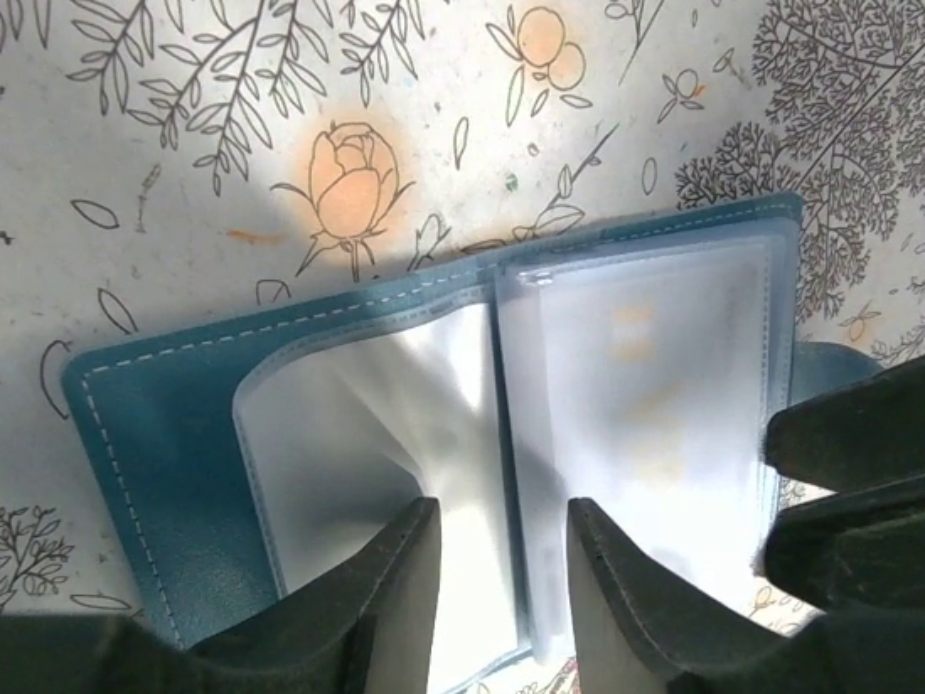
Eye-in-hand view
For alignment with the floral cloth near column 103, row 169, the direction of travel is left.
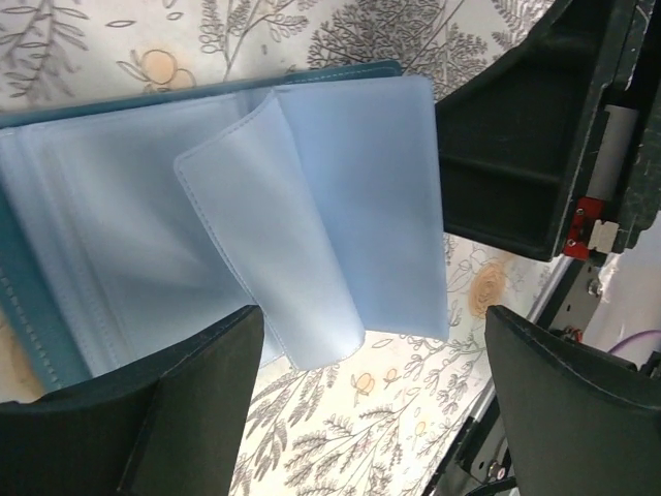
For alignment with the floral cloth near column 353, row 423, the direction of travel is left.
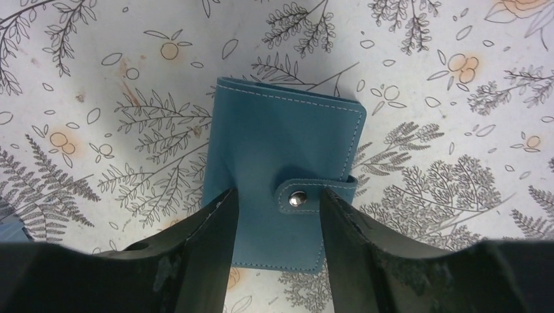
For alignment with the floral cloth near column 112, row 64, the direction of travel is left.
